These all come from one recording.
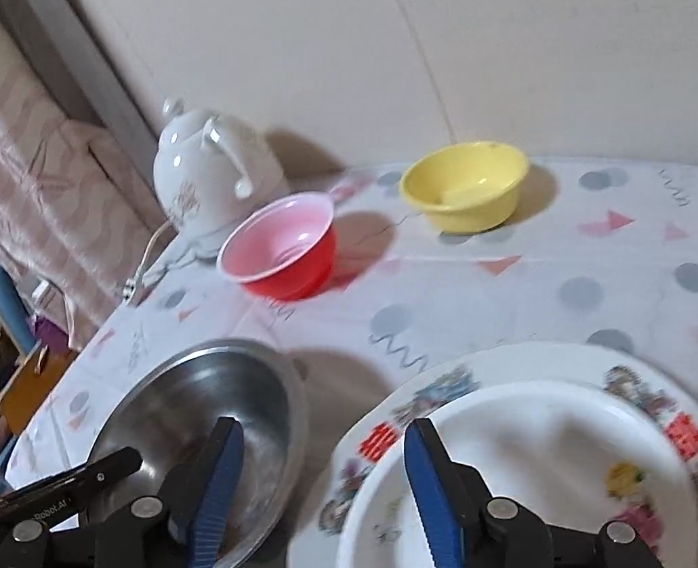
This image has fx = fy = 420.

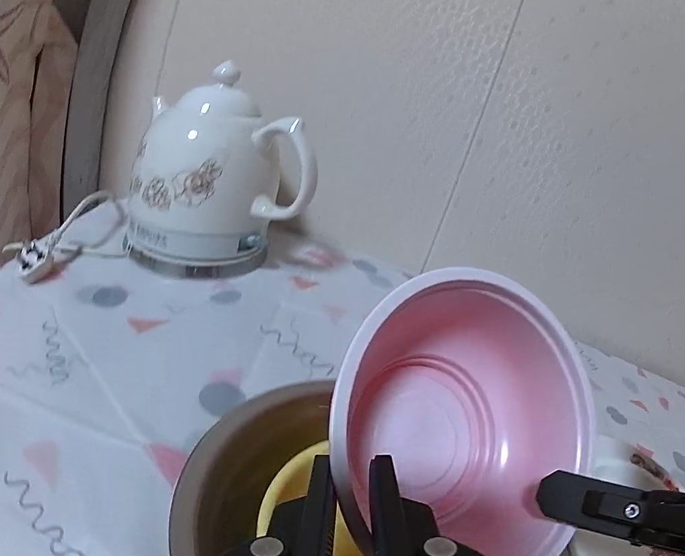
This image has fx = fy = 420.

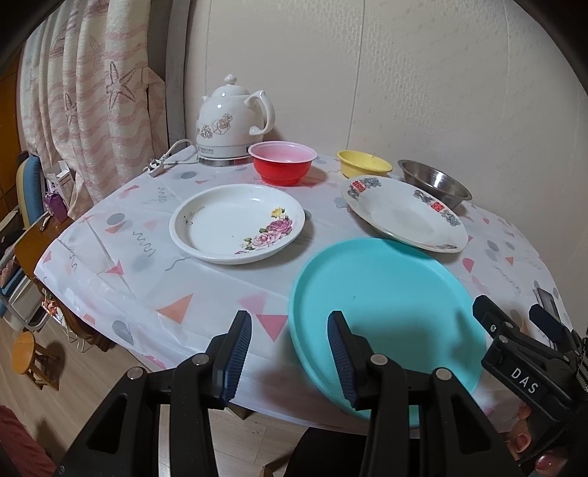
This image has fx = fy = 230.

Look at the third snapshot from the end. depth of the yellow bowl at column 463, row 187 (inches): 15.4
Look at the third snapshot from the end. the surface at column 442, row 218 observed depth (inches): 13.1
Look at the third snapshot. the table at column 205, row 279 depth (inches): 8.0
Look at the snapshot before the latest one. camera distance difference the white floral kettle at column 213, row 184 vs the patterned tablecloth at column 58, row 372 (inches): 4.6
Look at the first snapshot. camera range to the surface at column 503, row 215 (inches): 12.7
